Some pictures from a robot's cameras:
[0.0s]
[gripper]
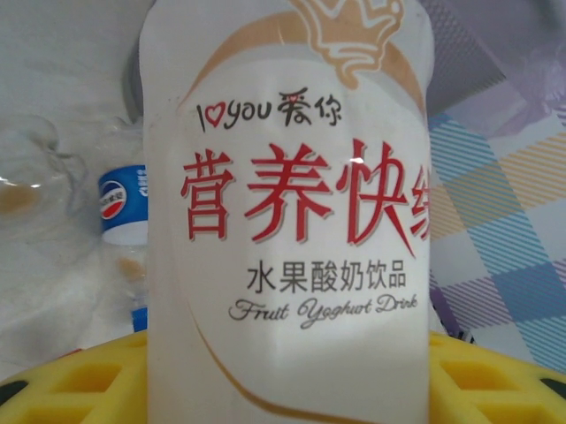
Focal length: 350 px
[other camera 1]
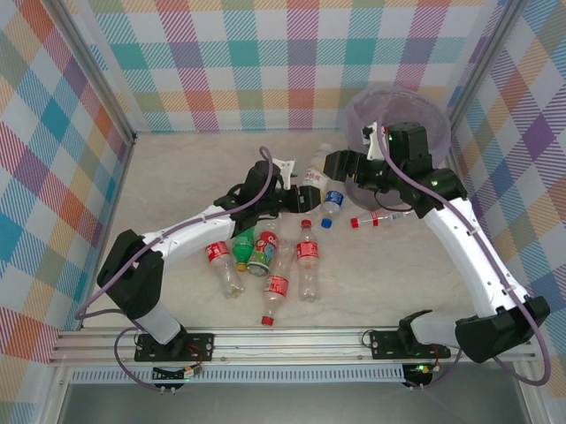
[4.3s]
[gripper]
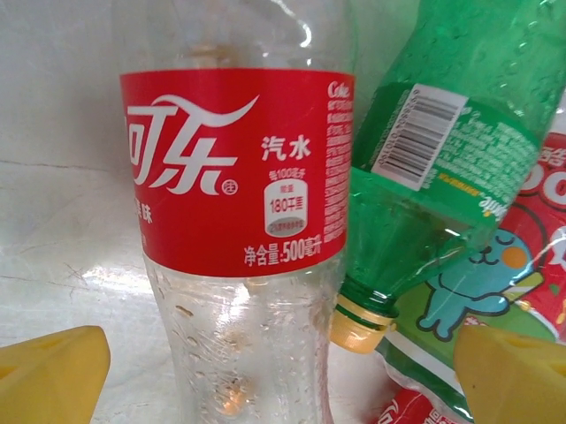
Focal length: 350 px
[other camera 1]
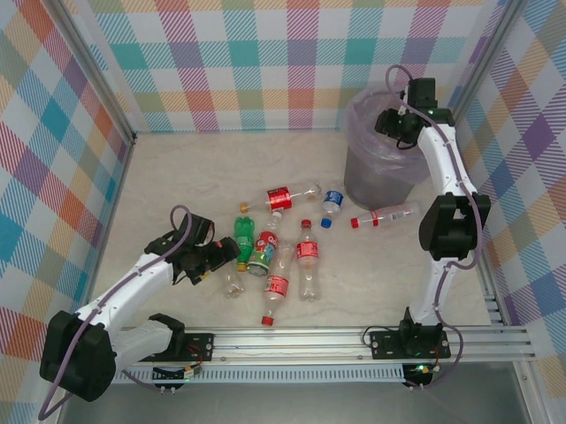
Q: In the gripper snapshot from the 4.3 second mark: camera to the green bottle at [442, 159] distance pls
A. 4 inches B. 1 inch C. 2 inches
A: A
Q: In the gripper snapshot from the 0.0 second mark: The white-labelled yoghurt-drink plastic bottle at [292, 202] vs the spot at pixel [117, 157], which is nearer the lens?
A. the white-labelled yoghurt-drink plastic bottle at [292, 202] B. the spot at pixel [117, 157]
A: A
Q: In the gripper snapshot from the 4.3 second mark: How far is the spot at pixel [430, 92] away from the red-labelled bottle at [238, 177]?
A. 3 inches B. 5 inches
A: A
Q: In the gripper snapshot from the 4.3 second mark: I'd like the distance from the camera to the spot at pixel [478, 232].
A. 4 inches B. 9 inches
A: A
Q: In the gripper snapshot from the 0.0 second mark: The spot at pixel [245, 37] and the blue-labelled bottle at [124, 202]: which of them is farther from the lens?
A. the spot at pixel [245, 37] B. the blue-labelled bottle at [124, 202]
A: B
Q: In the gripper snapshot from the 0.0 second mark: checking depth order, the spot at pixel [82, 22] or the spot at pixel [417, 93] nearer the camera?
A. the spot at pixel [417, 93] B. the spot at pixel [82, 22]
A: A
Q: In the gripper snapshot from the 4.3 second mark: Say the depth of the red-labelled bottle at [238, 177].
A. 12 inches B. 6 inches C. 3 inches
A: C
